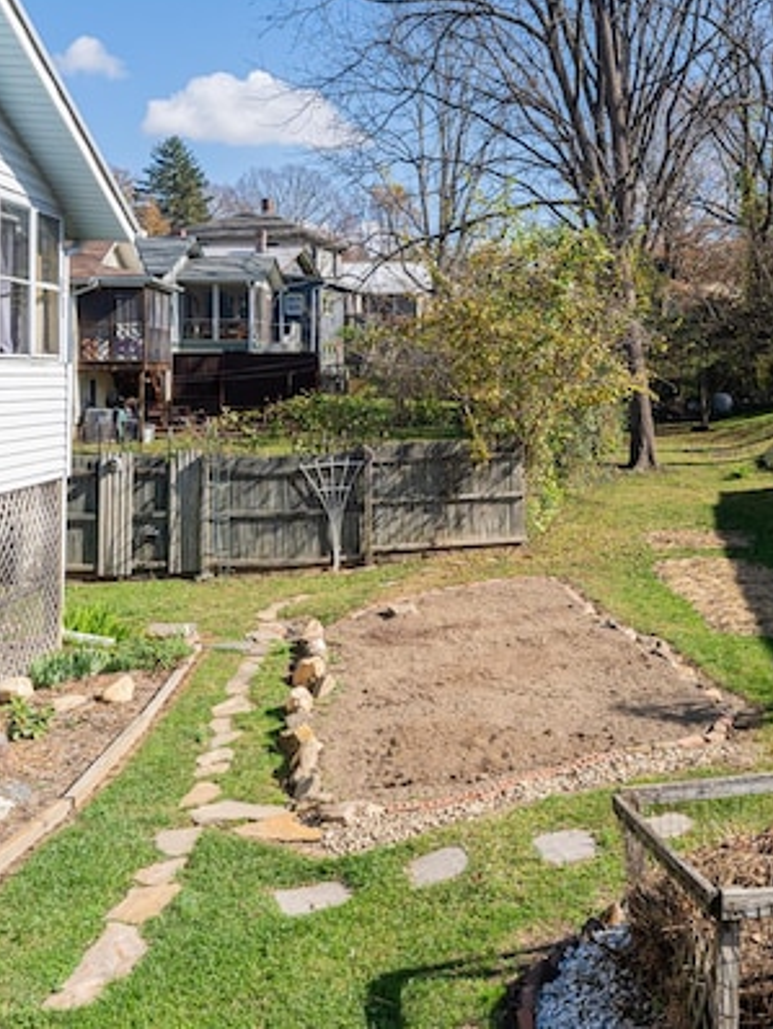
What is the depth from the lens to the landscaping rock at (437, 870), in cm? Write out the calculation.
Opposite edges: (406, 876), (468, 858)
True size parallel to the image plane ≈ 32.4 cm
Size in pixels = √((468 − 406)² + (876 − 858)²) = 65 px
Focal length ≈ 1040 px
Distance from the camera = focal length × true size / size in pixels = 1040 × 32.4 / 65 = 518.4 cm
